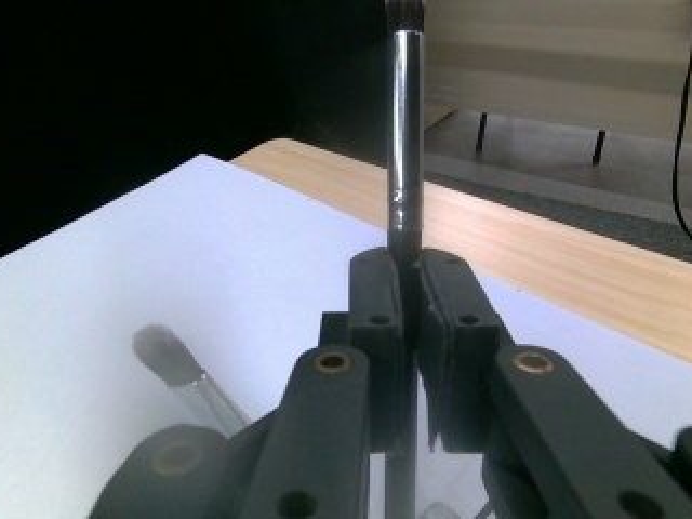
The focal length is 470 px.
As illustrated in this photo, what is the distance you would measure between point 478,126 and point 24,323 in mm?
1905

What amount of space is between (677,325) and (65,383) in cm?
37.2

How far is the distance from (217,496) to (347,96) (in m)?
1.162

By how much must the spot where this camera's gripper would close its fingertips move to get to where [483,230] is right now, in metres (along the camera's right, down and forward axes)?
(0.098, -0.030, 0.262)

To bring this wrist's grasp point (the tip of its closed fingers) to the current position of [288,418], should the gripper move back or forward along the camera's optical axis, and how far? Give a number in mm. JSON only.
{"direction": "back", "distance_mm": 56}

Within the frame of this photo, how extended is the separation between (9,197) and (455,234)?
0.634 metres

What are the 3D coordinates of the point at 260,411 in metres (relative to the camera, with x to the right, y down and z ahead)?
(-0.045, 0.081, 0.252)

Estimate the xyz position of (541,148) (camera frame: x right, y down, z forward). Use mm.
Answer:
(742, -422, 1749)

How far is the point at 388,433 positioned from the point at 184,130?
85.6cm

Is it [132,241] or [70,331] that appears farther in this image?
[132,241]

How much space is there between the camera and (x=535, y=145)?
176.8 centimetres

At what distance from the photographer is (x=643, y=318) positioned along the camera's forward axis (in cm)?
27.8

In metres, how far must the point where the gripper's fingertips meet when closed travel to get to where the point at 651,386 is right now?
0.182

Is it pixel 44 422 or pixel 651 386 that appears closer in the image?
pixel 651 386

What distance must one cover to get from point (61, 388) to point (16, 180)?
0.510 metres

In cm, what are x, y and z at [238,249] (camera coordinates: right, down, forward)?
(-8.4, -0.8, 37.3)

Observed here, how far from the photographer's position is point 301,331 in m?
0.292

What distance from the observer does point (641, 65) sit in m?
1.115

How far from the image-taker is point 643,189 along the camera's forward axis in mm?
1440

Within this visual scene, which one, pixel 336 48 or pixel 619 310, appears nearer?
pixel 619 310

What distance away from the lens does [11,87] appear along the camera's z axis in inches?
24.95

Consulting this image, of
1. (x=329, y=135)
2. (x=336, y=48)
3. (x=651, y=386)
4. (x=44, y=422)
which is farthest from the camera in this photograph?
(x=329, y=135)

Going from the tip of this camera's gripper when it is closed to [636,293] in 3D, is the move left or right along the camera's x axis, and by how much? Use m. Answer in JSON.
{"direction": "right", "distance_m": 0.175}

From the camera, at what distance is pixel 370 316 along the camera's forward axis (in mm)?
74

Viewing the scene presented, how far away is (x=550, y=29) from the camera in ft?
3.945

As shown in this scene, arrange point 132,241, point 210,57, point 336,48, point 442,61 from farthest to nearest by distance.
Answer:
1. point 442,61
2. point 336,48
3. point 210,57
4. point 132,241

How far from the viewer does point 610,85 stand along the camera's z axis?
118.4cm
